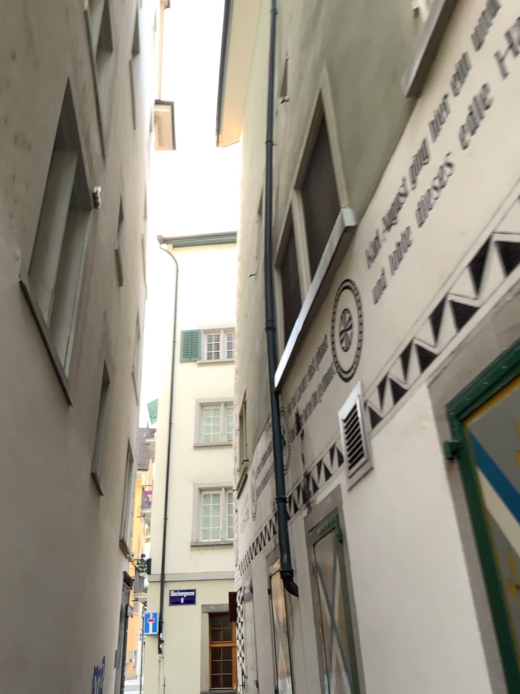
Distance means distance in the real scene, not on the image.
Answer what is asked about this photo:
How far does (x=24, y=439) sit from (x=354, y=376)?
2.08m

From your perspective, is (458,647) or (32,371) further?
(32,371)

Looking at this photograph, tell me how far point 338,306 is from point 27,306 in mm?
2061

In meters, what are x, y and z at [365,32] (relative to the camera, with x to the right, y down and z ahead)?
(0.65, -1.94, 3.60)

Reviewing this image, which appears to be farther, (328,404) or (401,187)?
(328,404)

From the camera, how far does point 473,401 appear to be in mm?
2227

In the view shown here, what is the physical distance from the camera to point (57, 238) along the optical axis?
4723mm

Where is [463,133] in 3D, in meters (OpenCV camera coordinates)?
(0.82, -0.86, 2.37)

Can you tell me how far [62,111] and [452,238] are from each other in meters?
3.24

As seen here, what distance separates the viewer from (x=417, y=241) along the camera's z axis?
2.81m

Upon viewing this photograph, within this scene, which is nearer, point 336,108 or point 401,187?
point 401,187

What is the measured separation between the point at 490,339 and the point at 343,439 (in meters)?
1.92

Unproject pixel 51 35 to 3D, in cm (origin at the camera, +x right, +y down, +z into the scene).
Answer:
(-137, -202, 379)

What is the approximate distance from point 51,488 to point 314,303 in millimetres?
2546

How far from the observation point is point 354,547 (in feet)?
12.2

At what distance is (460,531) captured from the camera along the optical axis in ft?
7.55

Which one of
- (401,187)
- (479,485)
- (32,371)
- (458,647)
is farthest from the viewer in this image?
(32,371)

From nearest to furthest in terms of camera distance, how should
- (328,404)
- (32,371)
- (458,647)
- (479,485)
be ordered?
(479,485)
(458,647)
(32,371)
(328,404)

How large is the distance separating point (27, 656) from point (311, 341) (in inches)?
121

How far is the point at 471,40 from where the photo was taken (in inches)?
91.1

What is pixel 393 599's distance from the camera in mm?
3039

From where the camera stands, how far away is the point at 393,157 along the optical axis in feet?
10.2

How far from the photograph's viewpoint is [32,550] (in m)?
4.02
